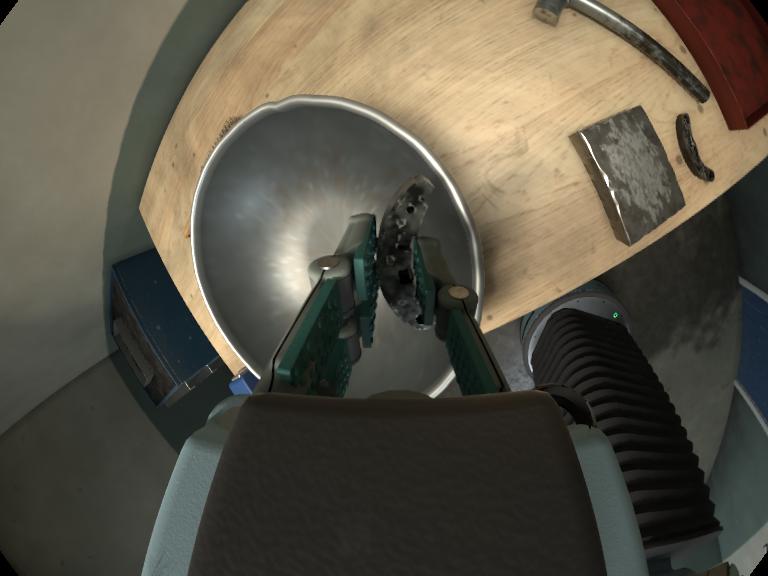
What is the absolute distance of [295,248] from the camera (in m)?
0.379

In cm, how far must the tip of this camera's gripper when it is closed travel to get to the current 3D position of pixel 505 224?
20.2

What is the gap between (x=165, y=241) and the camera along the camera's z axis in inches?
20.49

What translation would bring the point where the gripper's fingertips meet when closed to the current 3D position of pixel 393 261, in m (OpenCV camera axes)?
(-0.001, -0.004, 0.005)

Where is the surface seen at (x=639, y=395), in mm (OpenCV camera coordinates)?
(638, 269, 456)

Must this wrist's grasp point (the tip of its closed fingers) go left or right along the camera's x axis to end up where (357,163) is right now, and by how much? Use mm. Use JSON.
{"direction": "left", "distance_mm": 34}

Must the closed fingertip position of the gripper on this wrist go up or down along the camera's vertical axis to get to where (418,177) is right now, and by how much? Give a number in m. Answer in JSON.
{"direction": "up", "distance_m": 0.044}

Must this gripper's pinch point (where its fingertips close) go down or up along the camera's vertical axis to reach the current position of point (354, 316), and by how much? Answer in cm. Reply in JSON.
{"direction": "down", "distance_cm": 2.0}

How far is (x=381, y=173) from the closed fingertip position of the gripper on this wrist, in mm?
184

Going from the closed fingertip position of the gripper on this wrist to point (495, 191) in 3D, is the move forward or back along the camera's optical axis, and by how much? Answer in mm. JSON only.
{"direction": "forward", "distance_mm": 137}

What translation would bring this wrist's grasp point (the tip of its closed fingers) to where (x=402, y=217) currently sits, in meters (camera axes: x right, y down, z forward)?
(0.003, -0.023, -0.007)

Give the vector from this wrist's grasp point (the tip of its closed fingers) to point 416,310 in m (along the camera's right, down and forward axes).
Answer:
(0.012, 0.021, 0.022)

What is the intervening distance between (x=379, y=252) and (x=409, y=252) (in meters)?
0.015

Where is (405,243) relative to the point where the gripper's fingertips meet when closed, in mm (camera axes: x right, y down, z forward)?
(5, -13, 5)

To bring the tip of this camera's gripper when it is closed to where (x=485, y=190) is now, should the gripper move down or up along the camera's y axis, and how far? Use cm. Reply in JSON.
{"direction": "up", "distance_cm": 9.5}

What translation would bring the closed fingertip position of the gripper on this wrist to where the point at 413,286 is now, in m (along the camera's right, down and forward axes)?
(0.010, 0.008, 0.013)

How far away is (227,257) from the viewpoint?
347mm

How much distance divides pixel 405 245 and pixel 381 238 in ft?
0.066

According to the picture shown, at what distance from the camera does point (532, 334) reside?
3.184 feet

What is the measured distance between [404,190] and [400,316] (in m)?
0.069
